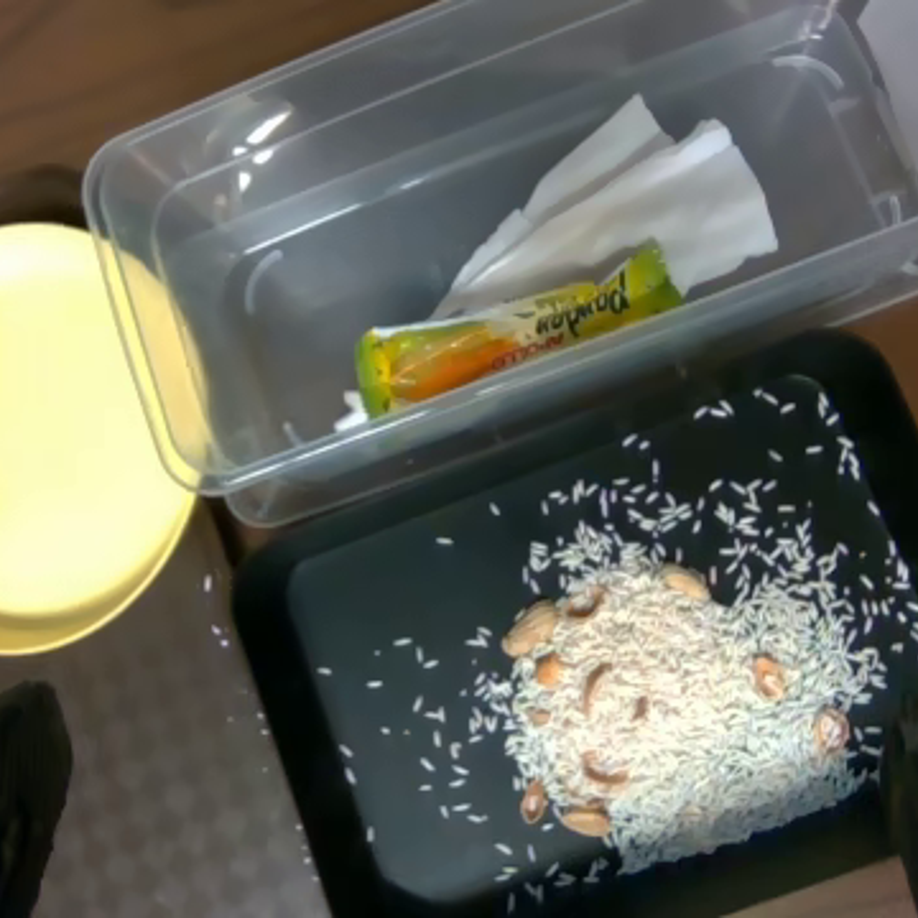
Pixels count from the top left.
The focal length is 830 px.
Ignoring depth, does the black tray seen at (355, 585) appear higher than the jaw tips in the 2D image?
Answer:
yes
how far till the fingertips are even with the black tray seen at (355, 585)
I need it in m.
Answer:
0.229 m
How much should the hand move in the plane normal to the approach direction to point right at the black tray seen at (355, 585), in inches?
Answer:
left 1.9 in / down 5.0 in
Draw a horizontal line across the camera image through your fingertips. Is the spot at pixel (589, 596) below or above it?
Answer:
above
